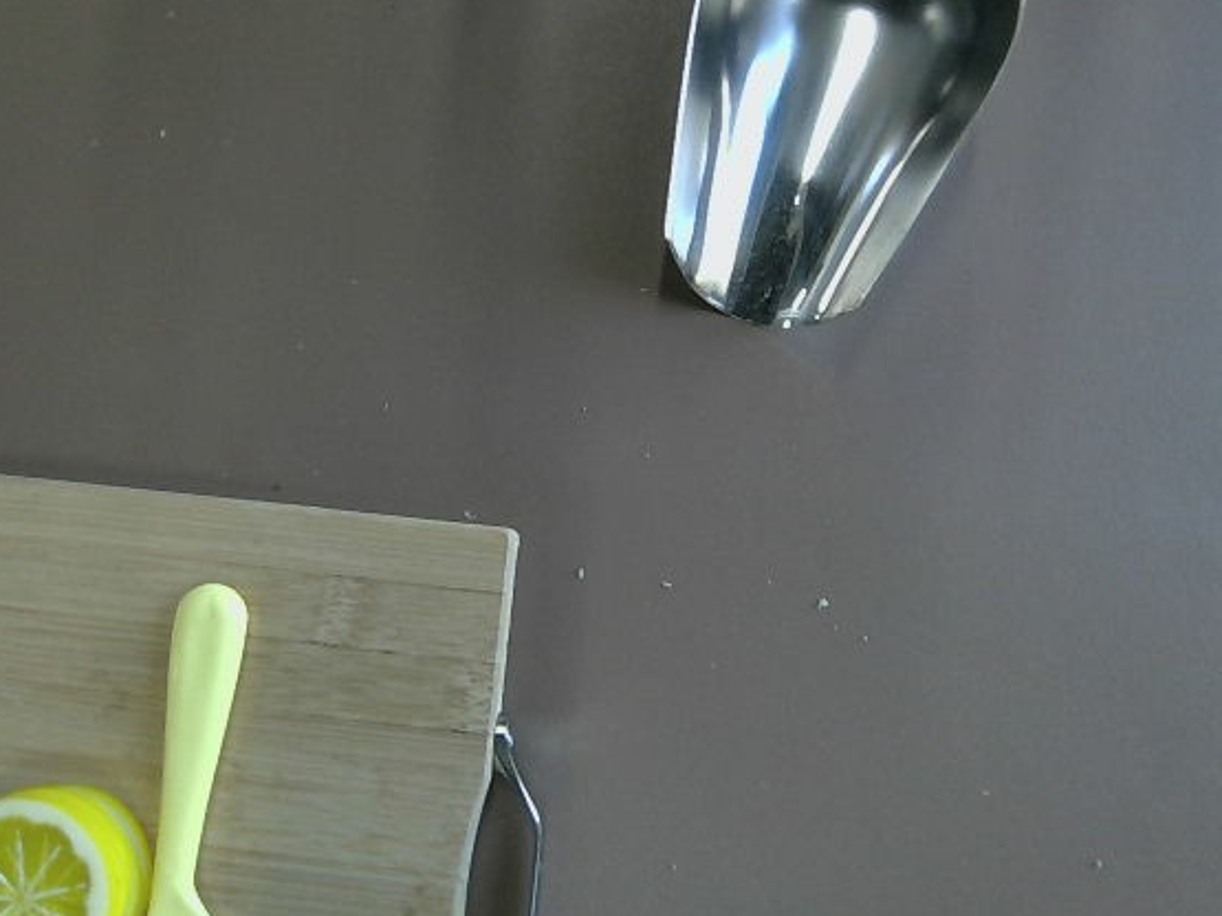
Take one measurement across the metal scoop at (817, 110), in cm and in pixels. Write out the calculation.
Real size ~ 9.0 cm
Edges: (683, 92), (962, 130)
Size in pixels = sqrt((962 - 683)**2 + (130 - 92)**2) = 282 px
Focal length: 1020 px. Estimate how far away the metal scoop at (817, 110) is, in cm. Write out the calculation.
Distance = focal length * real size / size in pixels = 1020 * 9.0 / 282 = 32.6 cm
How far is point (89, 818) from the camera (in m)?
0.307
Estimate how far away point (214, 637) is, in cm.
31.7
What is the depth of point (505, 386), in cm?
34.5
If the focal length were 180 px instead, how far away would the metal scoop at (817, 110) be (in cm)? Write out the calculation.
Distance = focal length * real size / size in pixels = 180 * 9.0 / 282 = 5.7 cm
